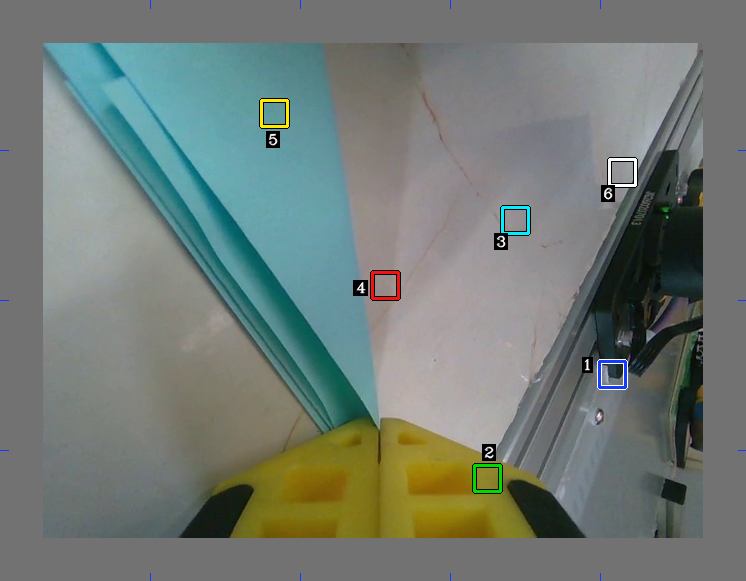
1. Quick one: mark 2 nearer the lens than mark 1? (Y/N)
Y
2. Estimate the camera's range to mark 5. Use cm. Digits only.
6.9
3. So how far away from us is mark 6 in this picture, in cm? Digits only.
24.1
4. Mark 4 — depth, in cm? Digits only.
9.6
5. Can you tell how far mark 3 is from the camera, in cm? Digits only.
14.2
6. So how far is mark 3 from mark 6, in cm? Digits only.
14.8
